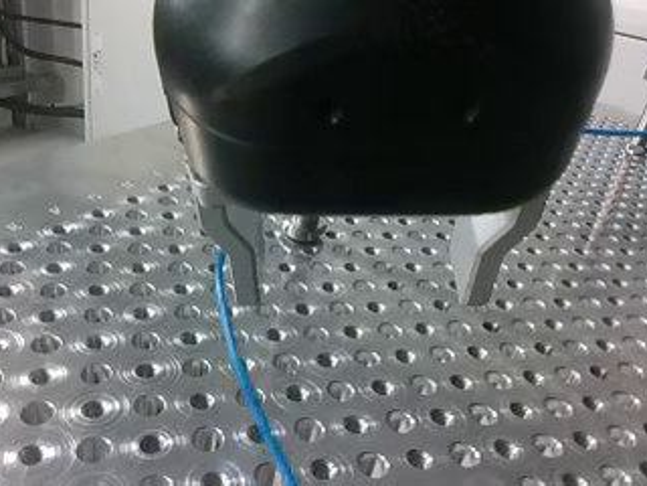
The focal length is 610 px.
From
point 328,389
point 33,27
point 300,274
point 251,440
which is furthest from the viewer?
point 33,27

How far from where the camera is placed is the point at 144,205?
10.66 inches

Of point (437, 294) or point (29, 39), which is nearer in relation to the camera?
point (437, 294)

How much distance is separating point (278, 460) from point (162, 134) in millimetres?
235

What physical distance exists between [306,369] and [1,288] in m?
0.105

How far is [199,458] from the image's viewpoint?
0.513ft

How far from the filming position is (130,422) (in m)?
0.163

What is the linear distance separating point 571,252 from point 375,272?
0.372ft

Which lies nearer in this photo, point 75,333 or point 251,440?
point 251,440

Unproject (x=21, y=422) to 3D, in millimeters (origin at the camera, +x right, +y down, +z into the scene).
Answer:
(-78, 46, 156)

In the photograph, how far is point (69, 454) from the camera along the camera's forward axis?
150 millimetres

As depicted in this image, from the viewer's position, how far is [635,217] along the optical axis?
1.195ft

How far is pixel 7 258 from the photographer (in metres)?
0.218

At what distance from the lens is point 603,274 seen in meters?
0.292

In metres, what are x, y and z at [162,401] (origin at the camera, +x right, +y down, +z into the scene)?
(-0.045, 0.045, 0.172)

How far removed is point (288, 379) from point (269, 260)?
0.071 meters

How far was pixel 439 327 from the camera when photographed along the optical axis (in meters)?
0.229
